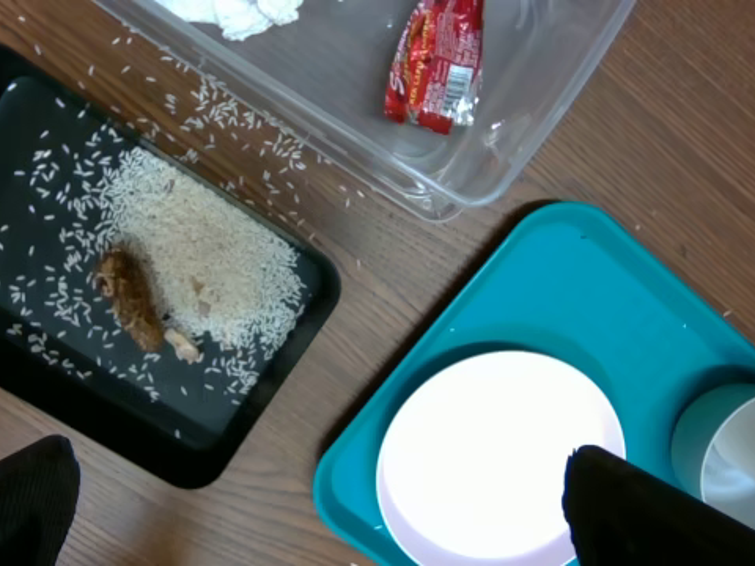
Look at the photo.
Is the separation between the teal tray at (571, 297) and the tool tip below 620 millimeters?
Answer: yep
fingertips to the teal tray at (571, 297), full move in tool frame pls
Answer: 185 millimeters right, then 104 millimeters down, then 266 millimeters forward
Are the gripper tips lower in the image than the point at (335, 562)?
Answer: nope
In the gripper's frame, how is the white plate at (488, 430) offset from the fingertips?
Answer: 125 millimeters right, then 198 millimeters down, then 229 millimeters forward
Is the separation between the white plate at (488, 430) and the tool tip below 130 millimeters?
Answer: nope
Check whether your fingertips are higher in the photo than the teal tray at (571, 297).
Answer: nope
